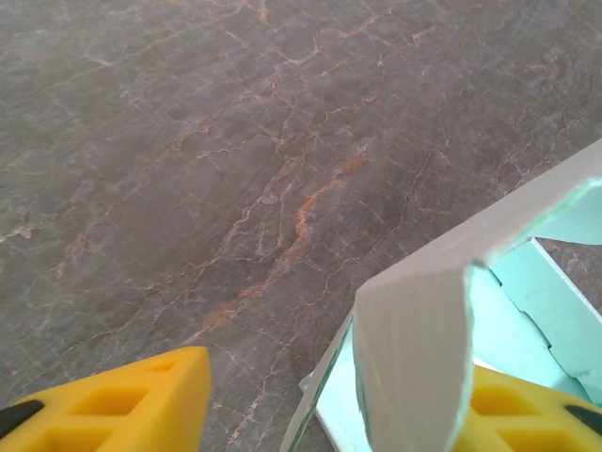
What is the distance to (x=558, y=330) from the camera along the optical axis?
8.52 inches

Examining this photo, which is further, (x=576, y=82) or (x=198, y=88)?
(x=576, y=82)

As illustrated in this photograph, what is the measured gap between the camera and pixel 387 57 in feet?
1.04

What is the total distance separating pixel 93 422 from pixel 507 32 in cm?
43.9

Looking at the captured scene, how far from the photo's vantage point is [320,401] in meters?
0.20

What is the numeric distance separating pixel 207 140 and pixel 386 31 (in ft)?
0.65

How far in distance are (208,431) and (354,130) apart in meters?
0.22

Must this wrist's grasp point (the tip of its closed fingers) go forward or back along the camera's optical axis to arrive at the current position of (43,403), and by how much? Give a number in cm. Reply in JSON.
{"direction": "back", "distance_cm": 2.9}

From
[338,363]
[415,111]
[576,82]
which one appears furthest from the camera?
[576,82]

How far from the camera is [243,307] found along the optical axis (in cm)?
21.4

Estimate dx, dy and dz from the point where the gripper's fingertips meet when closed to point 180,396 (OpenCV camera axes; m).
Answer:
(-0.024, -0.001, -0.020)

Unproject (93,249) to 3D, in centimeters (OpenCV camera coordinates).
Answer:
(-11.9, 1.3, 21.6)

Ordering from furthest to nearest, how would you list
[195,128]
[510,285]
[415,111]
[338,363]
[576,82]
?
[576,82], [415,111], [195,128], [510,285], [338,363]

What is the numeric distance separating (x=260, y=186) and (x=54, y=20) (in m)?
0.21

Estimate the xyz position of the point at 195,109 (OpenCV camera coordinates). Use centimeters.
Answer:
(-7.3, -8.4, 26.6)

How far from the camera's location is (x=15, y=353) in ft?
0.62

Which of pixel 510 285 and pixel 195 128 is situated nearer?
pixel 510 285

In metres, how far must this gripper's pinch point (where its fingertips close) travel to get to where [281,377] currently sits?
0.12

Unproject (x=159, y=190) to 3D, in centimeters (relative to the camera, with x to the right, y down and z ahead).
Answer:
(-8.8, -2.3, 23.7)

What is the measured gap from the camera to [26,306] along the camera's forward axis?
19.8 cm

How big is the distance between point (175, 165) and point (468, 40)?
11.49 inches

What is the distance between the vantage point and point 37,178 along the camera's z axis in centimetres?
22.8

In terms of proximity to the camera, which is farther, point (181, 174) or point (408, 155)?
point (408, 155)

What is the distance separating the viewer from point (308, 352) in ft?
0.69

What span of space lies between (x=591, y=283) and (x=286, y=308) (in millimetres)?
213

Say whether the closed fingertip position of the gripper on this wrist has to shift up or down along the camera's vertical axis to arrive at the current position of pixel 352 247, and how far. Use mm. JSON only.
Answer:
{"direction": "up", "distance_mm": 22}

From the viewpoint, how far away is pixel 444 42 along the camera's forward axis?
33.6 cm
